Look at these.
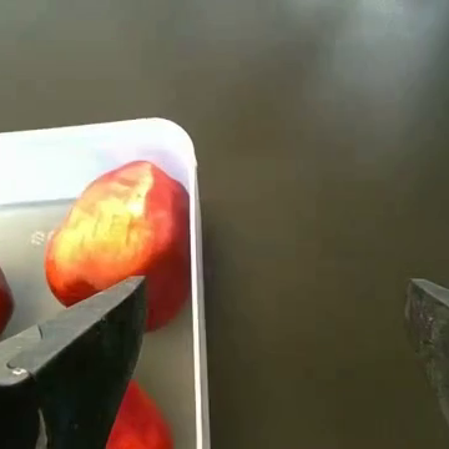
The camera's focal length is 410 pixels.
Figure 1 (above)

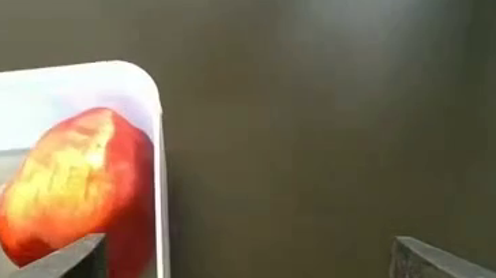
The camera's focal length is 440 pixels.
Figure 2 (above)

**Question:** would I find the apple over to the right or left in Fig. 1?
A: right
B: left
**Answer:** B

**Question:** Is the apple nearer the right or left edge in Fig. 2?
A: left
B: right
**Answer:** A

